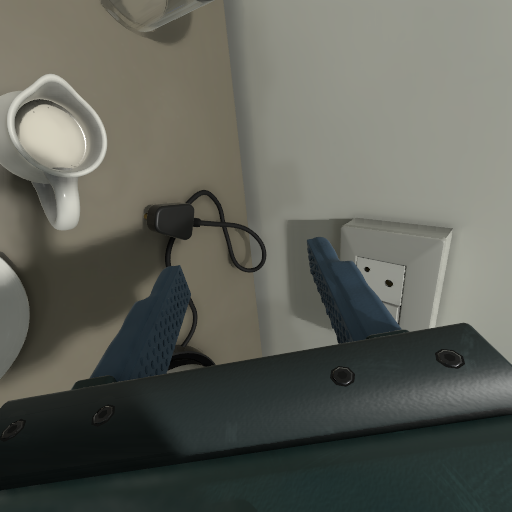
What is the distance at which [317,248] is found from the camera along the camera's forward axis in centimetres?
13.4

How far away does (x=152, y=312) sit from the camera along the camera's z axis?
0.376 ft

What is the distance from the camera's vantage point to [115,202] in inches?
10.66

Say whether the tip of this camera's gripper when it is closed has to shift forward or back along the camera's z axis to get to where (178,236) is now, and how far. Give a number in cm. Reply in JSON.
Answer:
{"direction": "forward", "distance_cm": 13.5}

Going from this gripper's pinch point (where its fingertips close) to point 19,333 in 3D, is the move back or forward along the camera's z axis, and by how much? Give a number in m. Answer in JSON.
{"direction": "forward", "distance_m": 0.066}

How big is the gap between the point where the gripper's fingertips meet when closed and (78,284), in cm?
19.3

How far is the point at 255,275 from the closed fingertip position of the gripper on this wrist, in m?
0.322

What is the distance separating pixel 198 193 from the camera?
0.327 meters

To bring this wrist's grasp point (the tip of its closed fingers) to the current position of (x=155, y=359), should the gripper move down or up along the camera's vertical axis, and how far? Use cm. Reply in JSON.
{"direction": "down", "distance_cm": 3.2}

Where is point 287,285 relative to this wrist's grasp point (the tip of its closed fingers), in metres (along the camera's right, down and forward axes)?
(0.053, 0.039, 0.278)

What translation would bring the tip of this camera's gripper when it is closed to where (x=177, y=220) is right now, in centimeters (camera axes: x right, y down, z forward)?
(-7.3, -4.2, 13.0)

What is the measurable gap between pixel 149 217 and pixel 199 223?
0.178 feet

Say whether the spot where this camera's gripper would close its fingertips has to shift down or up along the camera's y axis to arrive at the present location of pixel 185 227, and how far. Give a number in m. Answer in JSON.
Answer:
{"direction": "up", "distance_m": 0.036}

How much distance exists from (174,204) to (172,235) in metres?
0.031

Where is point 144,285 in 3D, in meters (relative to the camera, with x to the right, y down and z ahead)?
(-0.122, 0.032, 0.310)

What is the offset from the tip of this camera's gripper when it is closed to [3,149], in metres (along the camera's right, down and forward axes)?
(-0.146, -0.070, 0.017)

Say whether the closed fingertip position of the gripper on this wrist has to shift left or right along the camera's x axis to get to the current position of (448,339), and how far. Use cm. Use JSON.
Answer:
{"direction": "right", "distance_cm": 4.5}

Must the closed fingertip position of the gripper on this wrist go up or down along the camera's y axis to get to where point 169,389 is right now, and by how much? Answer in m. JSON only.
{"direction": "down", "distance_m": 0.023}

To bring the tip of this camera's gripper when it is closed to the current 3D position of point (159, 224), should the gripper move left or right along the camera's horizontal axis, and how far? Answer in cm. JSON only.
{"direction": "left", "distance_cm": 8.7}
